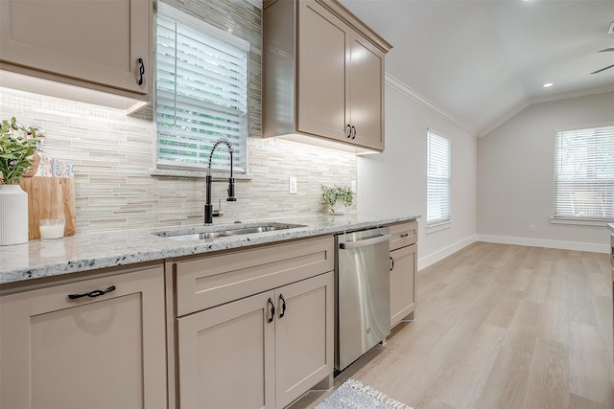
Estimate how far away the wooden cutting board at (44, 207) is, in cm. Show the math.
Edge pixels: (38, 176), (38, 239)
True span ≈ 25.2 cm
Span in the image = 239 - 176 = 63 px
Focal length ≈ 300 px
Distance = focal length · true span / span in the image = 300 · 25.2 / 63 = 120.0 cm
